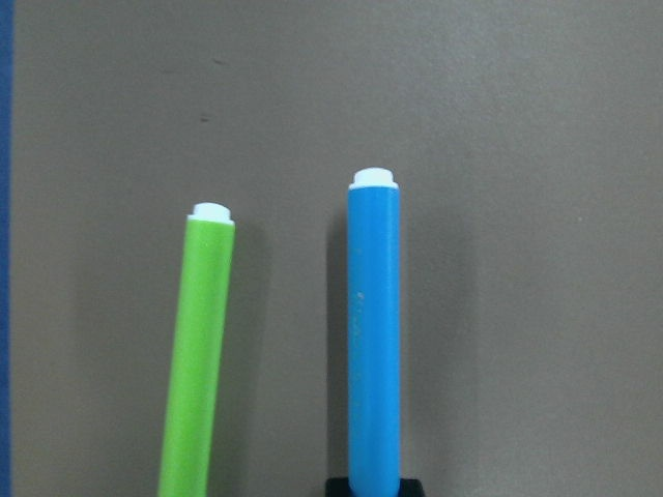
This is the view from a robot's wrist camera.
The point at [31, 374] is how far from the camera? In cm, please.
Around 16.8 cm.
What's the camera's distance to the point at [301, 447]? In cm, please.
Around 16.7 cm.
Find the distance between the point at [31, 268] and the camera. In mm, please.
Around 170 mm.
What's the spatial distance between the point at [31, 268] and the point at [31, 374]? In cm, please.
Around 3.7 cm.
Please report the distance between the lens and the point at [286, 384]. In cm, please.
Around 16.8 cm.
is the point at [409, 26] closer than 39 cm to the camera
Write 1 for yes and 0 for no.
1
